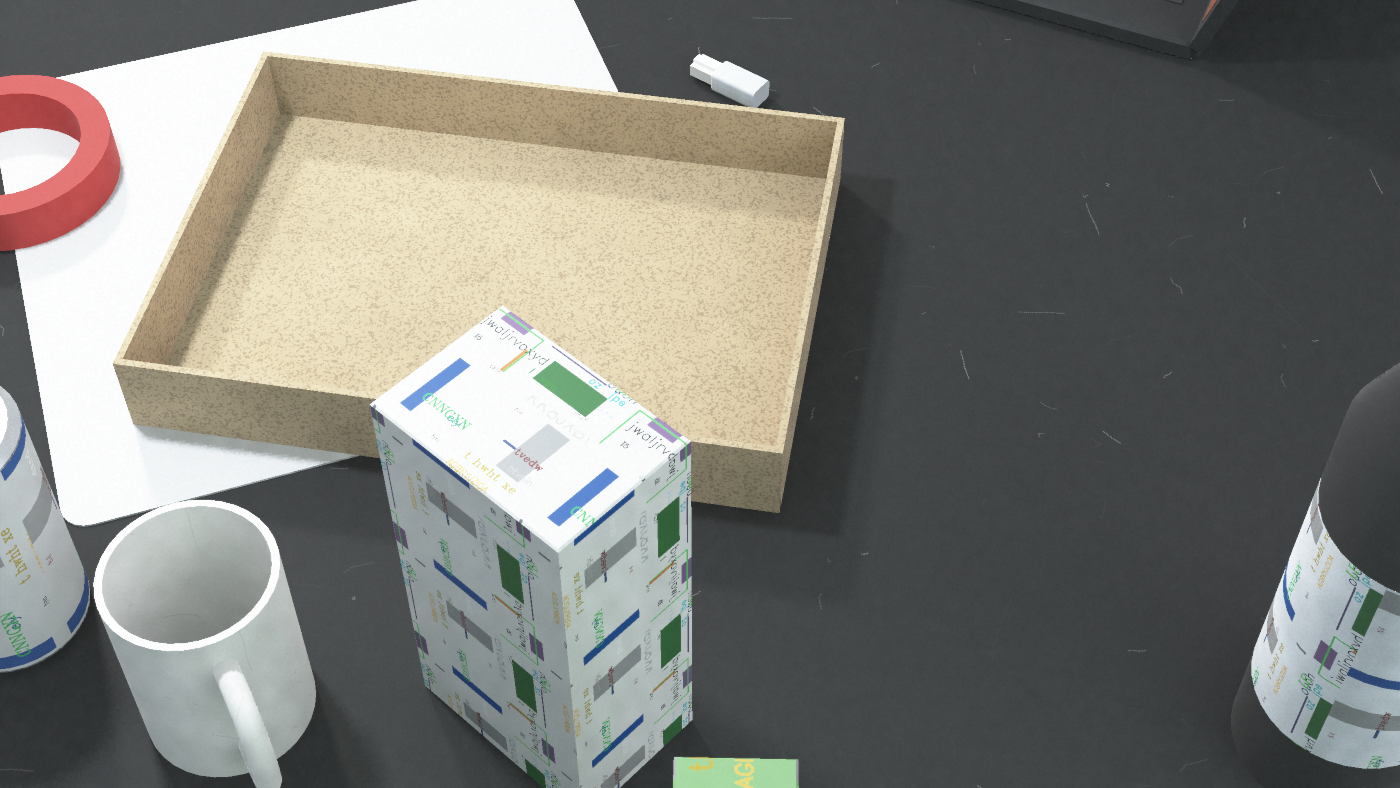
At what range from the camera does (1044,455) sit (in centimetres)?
90.1

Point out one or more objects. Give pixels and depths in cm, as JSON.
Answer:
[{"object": "mug", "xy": [198, 597], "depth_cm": 81.0}, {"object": "box", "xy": [543, 552], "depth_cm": 65.1}]

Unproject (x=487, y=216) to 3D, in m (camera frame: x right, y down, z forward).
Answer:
(-0.107, -0.089, 0.995)

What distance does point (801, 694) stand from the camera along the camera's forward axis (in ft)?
2.69

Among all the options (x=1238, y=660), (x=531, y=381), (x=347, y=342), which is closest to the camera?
(x=531, y=381)

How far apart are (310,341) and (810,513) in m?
0.25

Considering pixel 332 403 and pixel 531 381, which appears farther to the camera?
pixel 332 403

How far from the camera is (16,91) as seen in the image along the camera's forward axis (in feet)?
3.36

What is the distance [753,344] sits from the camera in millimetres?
939

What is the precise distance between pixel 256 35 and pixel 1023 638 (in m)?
0.55

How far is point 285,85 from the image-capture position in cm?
102.7

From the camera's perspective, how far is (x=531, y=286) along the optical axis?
3.161 ft

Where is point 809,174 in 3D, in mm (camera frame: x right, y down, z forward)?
(56, -112, 1012)

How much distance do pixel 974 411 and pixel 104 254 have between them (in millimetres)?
433

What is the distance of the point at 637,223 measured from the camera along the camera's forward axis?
3.253ft

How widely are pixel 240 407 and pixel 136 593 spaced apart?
0.429ft

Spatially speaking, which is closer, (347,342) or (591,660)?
(591,660)

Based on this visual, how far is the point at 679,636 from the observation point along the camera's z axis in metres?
0.76
